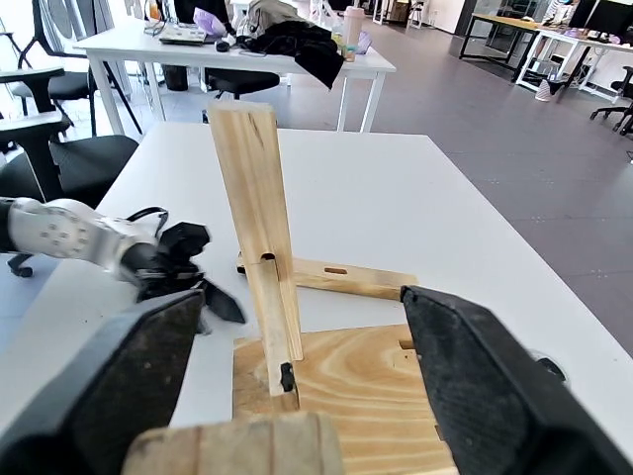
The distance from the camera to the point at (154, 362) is 0.071 metres.
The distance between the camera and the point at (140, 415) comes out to 0.066 metres.
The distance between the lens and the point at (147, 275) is 0.319 metres.
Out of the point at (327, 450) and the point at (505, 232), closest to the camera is the point at (327, 450).
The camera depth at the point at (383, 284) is 0.385 metres.
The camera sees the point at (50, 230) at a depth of 0.321 metres.
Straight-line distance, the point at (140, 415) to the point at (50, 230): 0.358 metres.
